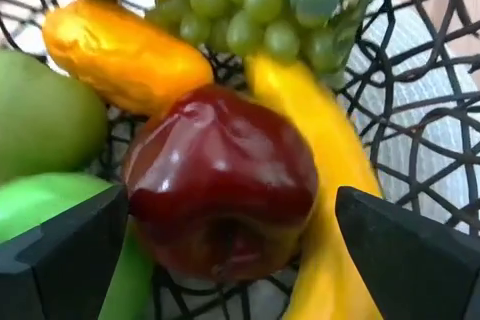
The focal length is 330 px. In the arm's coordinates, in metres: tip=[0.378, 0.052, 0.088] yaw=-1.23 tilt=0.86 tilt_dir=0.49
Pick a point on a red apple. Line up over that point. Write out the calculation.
Red apple: pixel (217, 185)
Where the gripper would land: (234, 199)
Gap right in the picture ≈ -0.004 m
Gap up in the picture ≈ 0.000 m
Picture right, in the arm's axes = (cos(yaw), sin(yaw)) = (cos(-1.23), sin(-1.23)) = (0.334, -0.942)
Picture up, in the arm's axes = (-sin(yaw), cos(yaw)) = (0.942, 0.334)
Move = gap right × picture right + gap up × picture up = -0.004 × (0.334, -0.942) + 0.000 × (0.942, 0.334) = (-0.001, 0.004) m
New position = tip + move = (0.378, 0.052) + (-0.001, 0.004) = (0.377, 0.056) m
Length of the move = √((-0.001)² + 0.004²) = 0.004 m
Lined up already (within 0.02 m)? 0.004 < 0.02, so yes
